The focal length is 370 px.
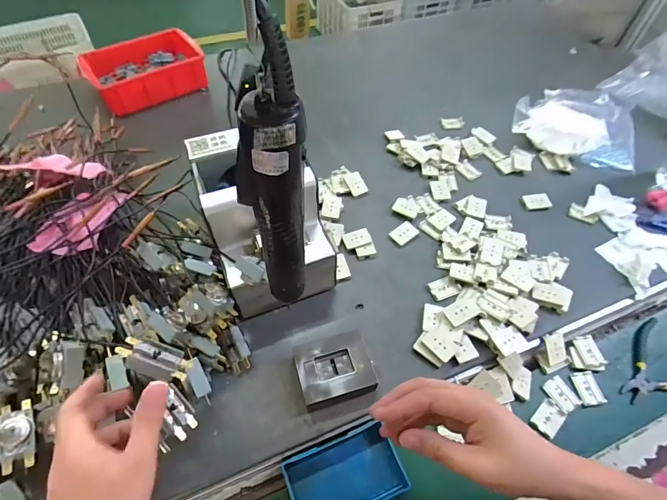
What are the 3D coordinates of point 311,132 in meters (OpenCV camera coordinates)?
(-0.038, -0.209, 0.665)

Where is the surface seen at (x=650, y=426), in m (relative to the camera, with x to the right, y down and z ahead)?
(0.361, 0.200, 0.426)

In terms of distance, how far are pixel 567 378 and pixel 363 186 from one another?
0.37 meters

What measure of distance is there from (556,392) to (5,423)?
0.57 m

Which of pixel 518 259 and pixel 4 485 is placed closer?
pixel 4 485

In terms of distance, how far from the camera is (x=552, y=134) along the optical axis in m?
0.60

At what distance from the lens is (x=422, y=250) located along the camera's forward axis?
52.5cm

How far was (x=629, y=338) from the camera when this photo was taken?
0.49 metres

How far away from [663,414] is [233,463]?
483 millimetres

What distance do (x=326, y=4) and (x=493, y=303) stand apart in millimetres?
2056

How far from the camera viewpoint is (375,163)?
0.62 meters

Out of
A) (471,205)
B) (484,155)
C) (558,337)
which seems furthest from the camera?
(484,155)

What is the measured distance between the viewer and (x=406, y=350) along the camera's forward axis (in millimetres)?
440

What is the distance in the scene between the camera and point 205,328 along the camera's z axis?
1.312 feet

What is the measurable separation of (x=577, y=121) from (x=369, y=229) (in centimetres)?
39.3

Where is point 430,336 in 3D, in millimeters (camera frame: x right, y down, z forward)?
(114, 101, 438)

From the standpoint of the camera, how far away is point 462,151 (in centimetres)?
62.6

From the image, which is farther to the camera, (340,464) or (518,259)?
(518,259)

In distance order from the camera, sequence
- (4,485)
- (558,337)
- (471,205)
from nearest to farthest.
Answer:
(4,485) < (558,337) < (471,205)

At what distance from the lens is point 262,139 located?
0.676 ft

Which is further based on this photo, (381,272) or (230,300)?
(381,272)

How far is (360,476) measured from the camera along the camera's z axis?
0.39 m

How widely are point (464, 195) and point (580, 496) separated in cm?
41.2
